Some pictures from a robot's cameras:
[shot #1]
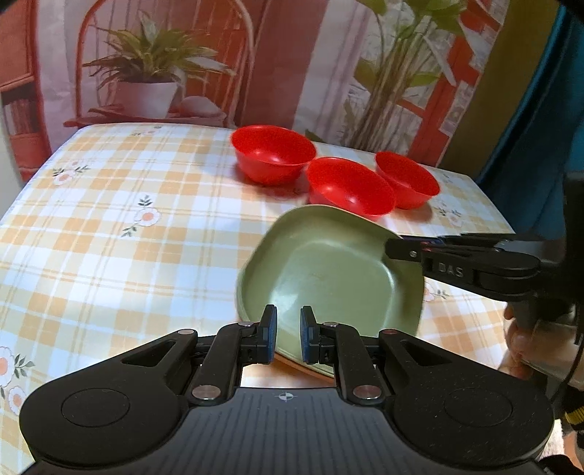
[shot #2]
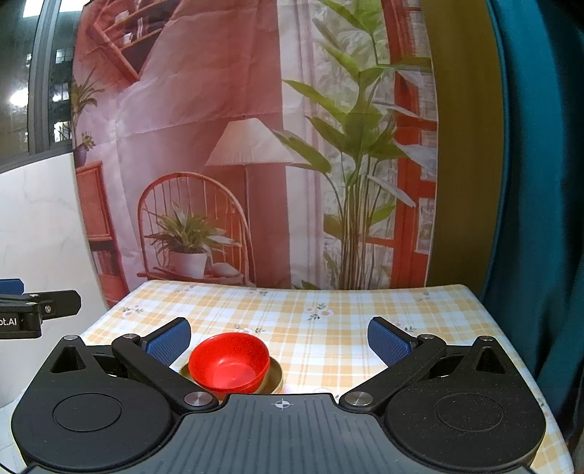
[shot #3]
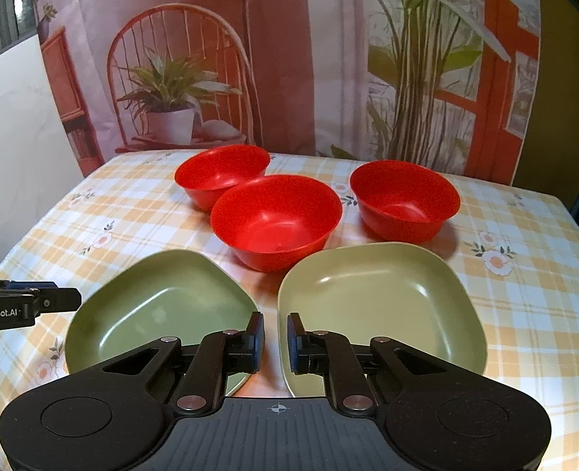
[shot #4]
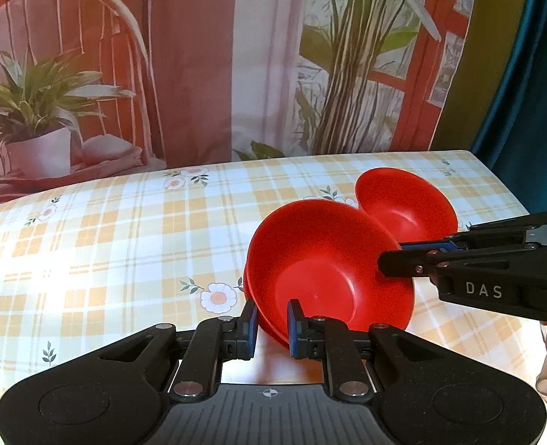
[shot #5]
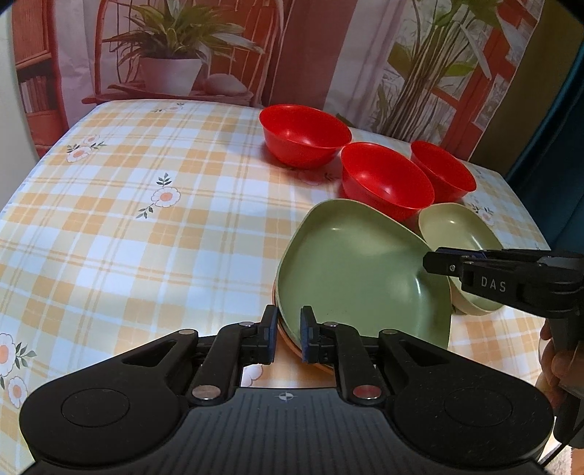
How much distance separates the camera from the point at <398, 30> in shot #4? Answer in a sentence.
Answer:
The z-distance from the camera to the point at <398, 30> in shot #4 is 13.2 inches.
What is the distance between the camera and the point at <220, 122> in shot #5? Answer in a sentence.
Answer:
Looking through the camera, the point at <220, 122> in shot #5 is about 15.2 inches away.
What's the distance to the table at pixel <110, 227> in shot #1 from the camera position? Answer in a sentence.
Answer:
In camera coordinates, the table at pixel <110, 227> in shot #1 has a depth of 10.4 inches.
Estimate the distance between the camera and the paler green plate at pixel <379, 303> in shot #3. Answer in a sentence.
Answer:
As far as I can tell, the paler green plate at pixel <379, 303> in shot #3 is 8.9 inches from the camera.
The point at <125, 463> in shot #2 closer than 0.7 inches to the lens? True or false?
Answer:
False
